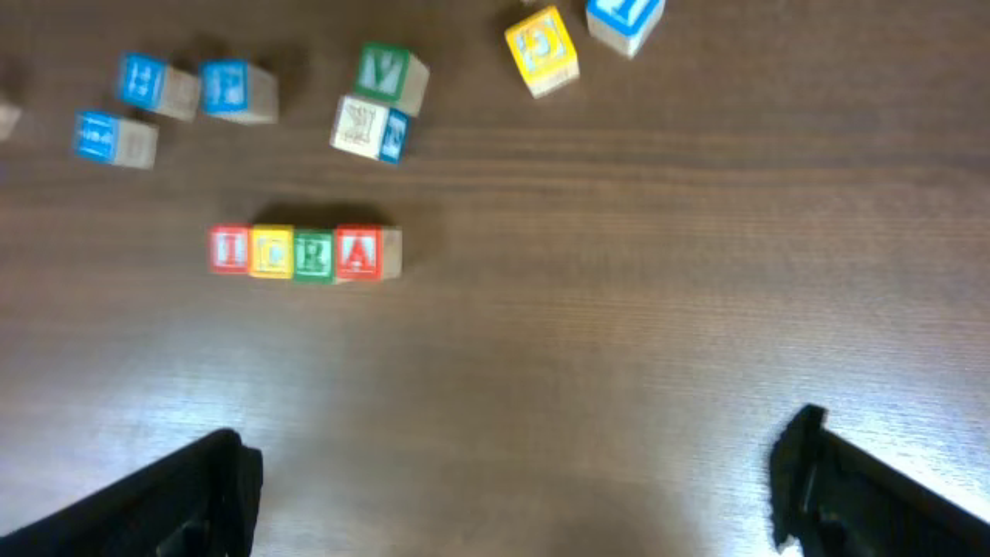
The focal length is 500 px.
Could you tell me whether the cube at pixel x=115, y=140 would fit into a gap 6 centimetres wide? Yes or no? Answer: yes
Could you figure out which of the cube at pixel x=115, y=140 and the block at pixel x=537, y=37 is farther away? Answer: the cube
What distance separates the block at pixel x=537, y=37 from the cube at pixel x=115, y=140? Say it as you would aloud. Answer: twenty-nine centimetres
